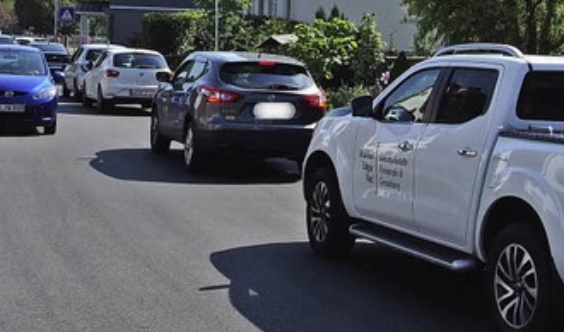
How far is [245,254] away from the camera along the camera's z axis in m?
11.0

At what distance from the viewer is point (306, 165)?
37.4 ft

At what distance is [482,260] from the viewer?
333 inches

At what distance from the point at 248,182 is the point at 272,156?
520 millimetres

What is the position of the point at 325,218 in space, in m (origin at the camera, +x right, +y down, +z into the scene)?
(0.35, 0.42, 10.87)

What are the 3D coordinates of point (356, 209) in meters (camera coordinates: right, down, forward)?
(0.57, 0.33, 10.33)

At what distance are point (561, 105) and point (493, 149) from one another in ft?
2.25

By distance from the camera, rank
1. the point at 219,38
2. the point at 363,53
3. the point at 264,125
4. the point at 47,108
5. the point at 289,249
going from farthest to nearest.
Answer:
the point at 219,38 → the point at 363,53 → the point at 47,108 → the point at 264,125 → the point at 289,249

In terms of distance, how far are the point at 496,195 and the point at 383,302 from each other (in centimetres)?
143

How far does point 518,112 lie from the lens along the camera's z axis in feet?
28.2

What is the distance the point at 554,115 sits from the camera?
870 cm

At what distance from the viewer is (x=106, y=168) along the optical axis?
58.6 ft

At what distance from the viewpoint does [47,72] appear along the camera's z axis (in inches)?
952

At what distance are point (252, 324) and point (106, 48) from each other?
25.7m

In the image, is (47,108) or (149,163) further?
(47,108)

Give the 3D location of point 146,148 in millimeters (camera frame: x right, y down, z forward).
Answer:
(-2183, -288, 21459)

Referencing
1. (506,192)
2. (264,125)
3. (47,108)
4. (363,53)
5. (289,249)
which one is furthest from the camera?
(363,53)

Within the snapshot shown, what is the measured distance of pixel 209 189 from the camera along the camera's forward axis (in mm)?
15835

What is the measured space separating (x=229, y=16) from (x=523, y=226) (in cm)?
3569

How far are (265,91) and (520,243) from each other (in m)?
9.38

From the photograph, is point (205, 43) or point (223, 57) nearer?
point (223, 57)

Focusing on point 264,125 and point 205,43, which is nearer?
point 264,125

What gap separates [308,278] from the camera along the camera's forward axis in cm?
999
